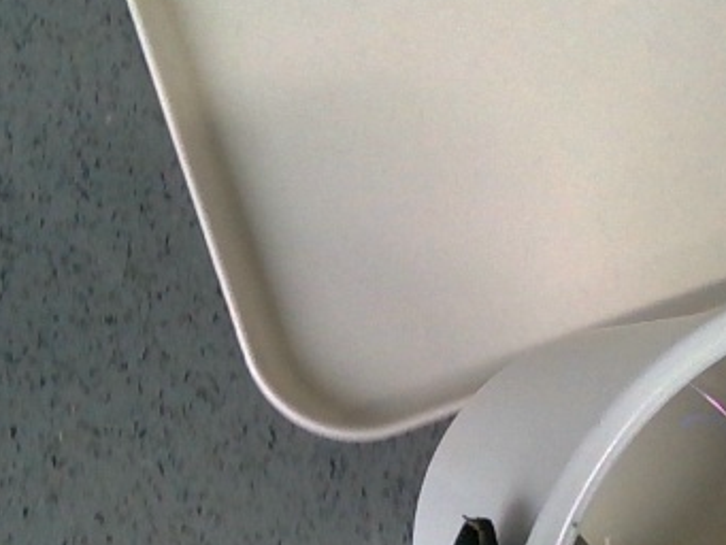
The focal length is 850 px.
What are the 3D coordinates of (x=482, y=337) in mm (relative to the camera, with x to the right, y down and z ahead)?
(36, 20, 255)

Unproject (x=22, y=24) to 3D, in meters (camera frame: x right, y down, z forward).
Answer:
(-0.104, -0.075, 0.279)

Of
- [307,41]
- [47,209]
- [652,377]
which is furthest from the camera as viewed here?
[307,41]

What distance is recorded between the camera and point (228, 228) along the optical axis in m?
0.259

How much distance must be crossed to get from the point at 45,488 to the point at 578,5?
0.734ft

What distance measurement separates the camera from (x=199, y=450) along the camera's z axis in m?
0.241

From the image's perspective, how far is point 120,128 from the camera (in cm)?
26.9

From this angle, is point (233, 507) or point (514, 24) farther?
point (514, 24)

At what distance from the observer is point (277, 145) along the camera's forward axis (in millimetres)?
271

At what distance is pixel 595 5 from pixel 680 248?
0.087 m

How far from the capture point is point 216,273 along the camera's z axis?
257 millimetres

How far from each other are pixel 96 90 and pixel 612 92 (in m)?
0.162

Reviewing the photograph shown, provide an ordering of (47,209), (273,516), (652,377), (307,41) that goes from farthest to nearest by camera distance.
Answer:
1. (307,41)
2. (47,209)
3. (273,516)
4. (652,377)

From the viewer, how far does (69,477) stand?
0.778 ft

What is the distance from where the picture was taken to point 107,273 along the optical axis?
255mm

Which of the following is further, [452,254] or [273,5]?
[273,5]

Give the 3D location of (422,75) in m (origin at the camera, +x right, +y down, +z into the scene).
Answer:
(0.020, -0.062, 0.279)

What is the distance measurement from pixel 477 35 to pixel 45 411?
17.7cm

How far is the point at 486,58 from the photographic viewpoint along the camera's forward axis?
282 mm

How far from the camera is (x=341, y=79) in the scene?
27.8cm

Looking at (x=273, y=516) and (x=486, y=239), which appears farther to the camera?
(x=486, y=239)

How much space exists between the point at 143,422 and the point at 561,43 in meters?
0.178

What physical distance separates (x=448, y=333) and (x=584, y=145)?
0.077m
